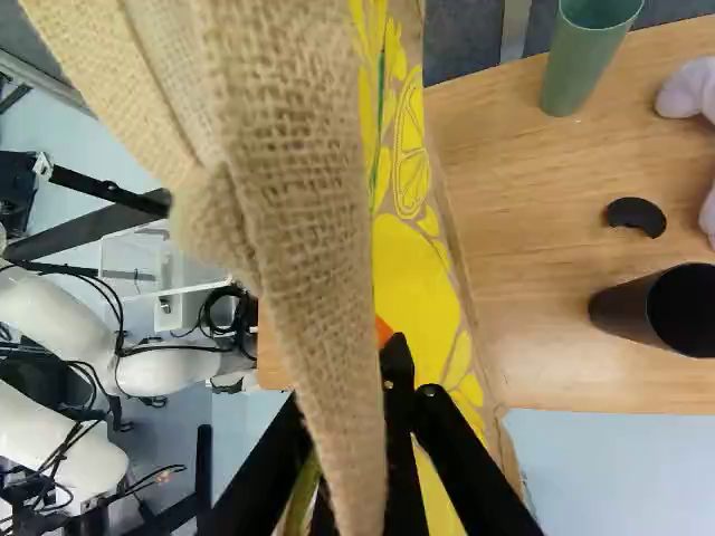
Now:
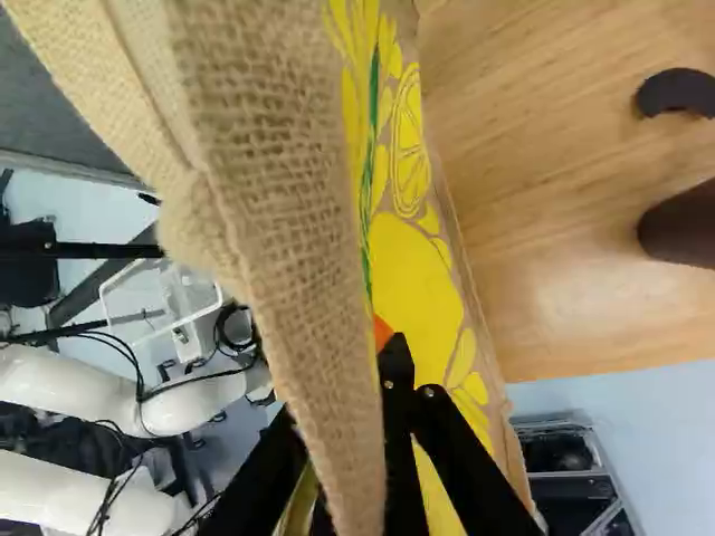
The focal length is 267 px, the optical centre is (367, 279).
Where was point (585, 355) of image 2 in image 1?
[535, 392]
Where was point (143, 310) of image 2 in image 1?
[136, 271]
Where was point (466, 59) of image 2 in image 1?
[492, 148]
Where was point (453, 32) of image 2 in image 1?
[487, 125]
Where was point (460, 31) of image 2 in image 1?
[493, 127]
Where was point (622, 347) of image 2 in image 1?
[563, 391]
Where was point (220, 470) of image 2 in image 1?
[146, 457]
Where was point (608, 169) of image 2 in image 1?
[576, 254]
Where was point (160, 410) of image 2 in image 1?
[138, 368]
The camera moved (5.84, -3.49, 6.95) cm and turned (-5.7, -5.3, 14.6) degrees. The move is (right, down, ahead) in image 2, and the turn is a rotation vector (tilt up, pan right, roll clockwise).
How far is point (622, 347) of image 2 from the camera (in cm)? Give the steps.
Same point in image 1: (563, 391)
Lens distortion: small
With the camera's turn undone = (563, 391) rotated by (5.7, 5.3, -14.6) degrees = (618, 311)
Shift in y = 311 − 347 = -36 px
Pixels from centre = 311 − 279 = 32 px
Depth = (focal length × move down − pixels from centre × move ahead) / shift = (267 × (-3.49) − 32 × 6.95) / (-36) = (-931.83 − 222.4) / (-36) = -1154.23 / (-36) = 32.1 cm
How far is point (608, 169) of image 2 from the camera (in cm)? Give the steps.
Same point in image 1: (576, 254)
Lens distortion: small
With the camera's turn undone = (576, 254) rotated by (5.7, 5.3, -14.6) degrees = (607, 163)
Shift in y = 163 − 169 = -6 px, too small to triangulate
Depth by eye ≈ 30.3 cm
